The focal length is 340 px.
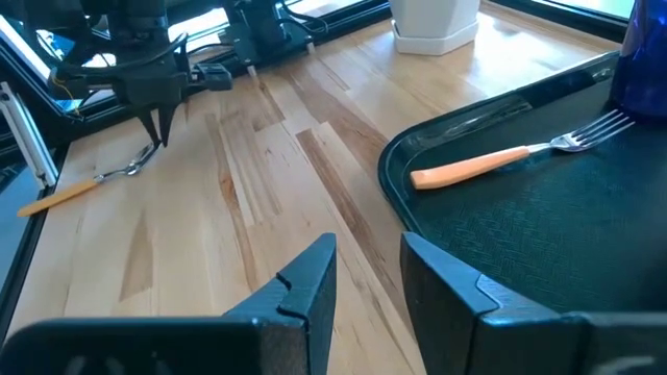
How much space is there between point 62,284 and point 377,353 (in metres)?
0.315

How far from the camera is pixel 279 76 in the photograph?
1.774 ft

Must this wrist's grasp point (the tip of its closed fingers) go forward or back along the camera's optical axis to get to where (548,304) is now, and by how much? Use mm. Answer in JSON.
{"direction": "forward", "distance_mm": 117}

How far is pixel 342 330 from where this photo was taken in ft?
0.798

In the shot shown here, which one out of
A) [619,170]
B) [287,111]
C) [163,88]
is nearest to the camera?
[619,170]

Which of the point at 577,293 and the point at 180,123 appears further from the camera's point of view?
the point at 180,123

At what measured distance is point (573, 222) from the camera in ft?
0.866

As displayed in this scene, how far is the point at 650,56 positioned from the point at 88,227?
580 mm

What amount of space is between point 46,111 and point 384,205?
51.7 cm

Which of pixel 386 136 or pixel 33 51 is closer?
pixel 386 136

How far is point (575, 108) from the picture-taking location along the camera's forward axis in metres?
0.349

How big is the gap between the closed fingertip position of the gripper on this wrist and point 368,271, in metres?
0.170

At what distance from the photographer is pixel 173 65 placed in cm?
35.3

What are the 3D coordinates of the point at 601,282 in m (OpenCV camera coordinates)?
(0.180, 0.065, 0.230)

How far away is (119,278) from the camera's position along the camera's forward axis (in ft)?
1.046

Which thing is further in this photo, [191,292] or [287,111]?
[287,111]

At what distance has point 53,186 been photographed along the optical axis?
45.4 centimetres

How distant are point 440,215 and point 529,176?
9.1 cm

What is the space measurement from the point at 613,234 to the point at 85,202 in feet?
1.782

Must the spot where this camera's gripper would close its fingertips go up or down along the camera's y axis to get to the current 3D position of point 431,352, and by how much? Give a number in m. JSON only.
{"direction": "down", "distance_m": 0.020}

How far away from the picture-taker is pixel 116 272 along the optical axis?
1.066 feet

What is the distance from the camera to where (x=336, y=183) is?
349mm

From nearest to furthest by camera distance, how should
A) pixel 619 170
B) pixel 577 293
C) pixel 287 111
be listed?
pixel 577 293 → pixel 619 170 → pixel 287 111

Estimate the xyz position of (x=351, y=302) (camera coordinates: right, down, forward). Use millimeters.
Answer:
(9, 86, 257)

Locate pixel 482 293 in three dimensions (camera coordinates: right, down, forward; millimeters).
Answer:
(27, 20, 65)

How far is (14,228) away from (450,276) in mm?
535

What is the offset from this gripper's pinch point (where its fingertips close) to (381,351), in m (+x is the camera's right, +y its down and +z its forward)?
(0.018, 0.092, 0.119)
